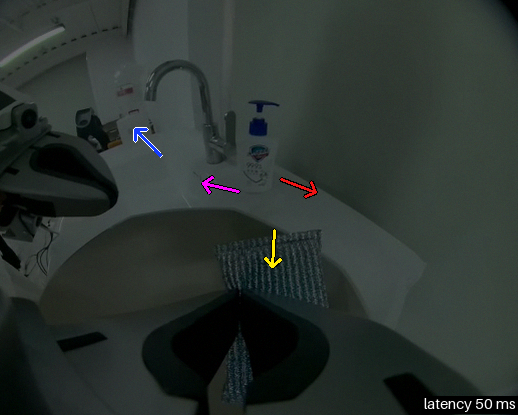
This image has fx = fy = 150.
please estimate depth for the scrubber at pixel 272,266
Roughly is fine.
About 5 in
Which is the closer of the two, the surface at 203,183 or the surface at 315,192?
The surface at 315,192
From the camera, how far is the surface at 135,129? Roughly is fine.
About 46 in
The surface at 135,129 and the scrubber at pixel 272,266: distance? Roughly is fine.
About 74 in
